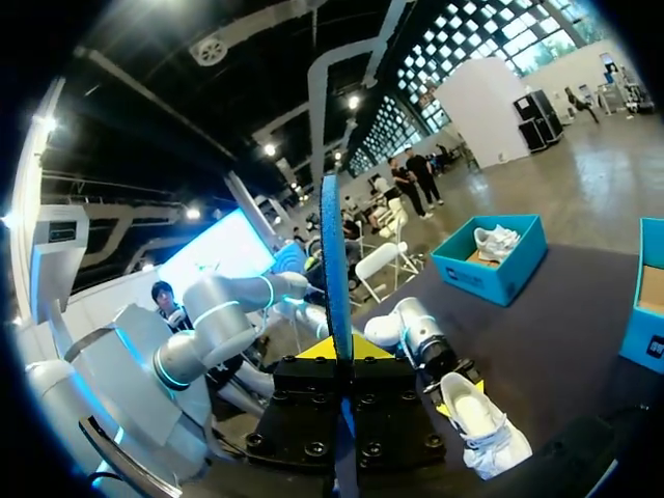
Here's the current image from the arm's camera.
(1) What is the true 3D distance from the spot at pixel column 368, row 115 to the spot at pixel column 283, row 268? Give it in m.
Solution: 6.37 meters
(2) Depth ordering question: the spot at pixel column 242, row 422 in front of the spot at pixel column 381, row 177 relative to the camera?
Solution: Yes
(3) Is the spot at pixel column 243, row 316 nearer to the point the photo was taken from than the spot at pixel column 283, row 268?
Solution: Yes
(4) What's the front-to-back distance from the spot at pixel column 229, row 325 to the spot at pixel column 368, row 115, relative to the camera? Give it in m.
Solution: 6.23 meters
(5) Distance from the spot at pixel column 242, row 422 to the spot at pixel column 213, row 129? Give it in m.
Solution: 5.28 meters
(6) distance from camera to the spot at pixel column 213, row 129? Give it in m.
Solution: 3.48 meters
